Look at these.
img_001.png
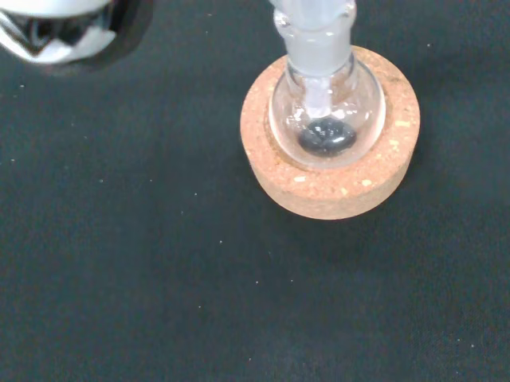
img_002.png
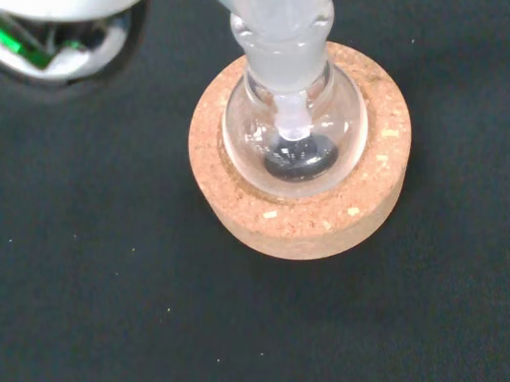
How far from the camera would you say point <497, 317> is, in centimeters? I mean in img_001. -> 20.1
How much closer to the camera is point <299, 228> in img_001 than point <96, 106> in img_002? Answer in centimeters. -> 3.5
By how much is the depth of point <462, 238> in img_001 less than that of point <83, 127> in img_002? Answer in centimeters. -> 4.4
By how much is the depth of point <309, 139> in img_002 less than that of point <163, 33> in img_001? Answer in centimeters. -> 8.3
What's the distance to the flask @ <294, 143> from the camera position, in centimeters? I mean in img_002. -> 19.9
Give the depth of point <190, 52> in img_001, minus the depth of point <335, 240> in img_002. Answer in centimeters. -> 6.4
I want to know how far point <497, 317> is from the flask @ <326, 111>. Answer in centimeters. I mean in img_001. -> 10.9
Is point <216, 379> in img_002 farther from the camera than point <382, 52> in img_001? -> No
